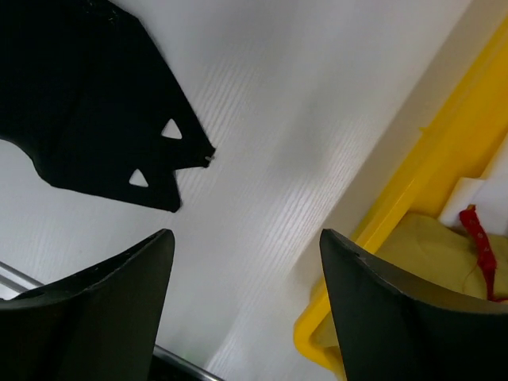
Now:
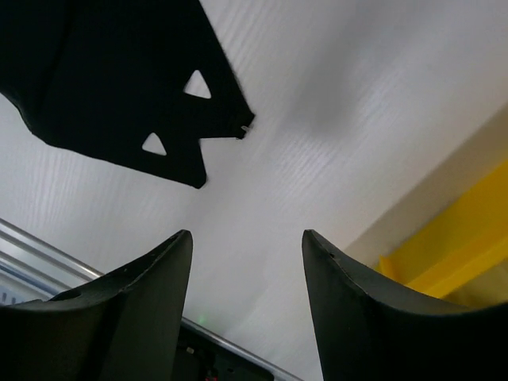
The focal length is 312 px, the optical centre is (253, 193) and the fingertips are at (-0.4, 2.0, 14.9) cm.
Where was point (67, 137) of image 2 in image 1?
[70, 177]
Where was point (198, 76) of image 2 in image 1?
[172, 123]
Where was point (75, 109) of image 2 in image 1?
[78, 155]
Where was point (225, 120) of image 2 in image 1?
[192, 153]
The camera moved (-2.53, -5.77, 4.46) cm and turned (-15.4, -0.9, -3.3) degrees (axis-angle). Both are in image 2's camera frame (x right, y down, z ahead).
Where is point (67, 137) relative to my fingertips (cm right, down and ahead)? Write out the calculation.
Same point in image 1: (70, 177)
Lens distortion: small
Corrected for the turn = (70, 177) rotated by (15.4, 0.9, 3.3) degrees = (70, 79)
Disparity in y = 79 - 137 = -58 px
Pixels from centre = 79 - 193 = -114 px
Depth = (focal length * move down - pixels from centre * move ahead) / disparity = (312 * (-5.77) - (-114) * 4.46) / (-58) = (-1800.24 - (-508.44)) / (-58) = -1291.8 / (-58) = 22.3 cm
Right of the camera ≈ -13.5 cm
Down from the camera ≈ -4.0 cm
From the fingertips = (right, down, depth) - fingertips = (-13.5, -4.0, 22.3) - (-0.4, 2.0, 14.9) = (-13.1, -6.0, 7.4) cm
If I closed now, would that point be between the fingertips? no
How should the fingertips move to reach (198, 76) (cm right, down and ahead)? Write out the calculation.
Same point in image 1: (172, 123)
Lens distortion: small
Corrected for the turn = (172, 123) rotated by (15.4, 0.9, 3.3) degrees = (176, 22)
Disparity in y = 22 - 76 = -54 px
Pixels from centre = 22 - 193 = -171 px
Depth = (focal length * move down - pixels from centre * move ahead) / disparity = (312 * (-5.77) - (-171) * 4.46) / (-54) = (-1800.24 - (-762.66)) / (-54) = -1037.58 / (-54) = 19.2 cm
Right of the camera = (x - centre x) * depth / focal length = (198 - 253) * 19.2 / 312 = -3.4 cm
Down from the camera = (y - centre y) * depth / focal length = (76 - 193) * 19.2 / 312 = -7.2 cm
From the fingertips = (right, down, depth) - fingertips = (-3.4, -7.2, 19.2) - (-0.4, 2.0, 14.9) = (-3.0, -9.2, 4.3) cm
If I closed now, would that point be between the fingertips? no
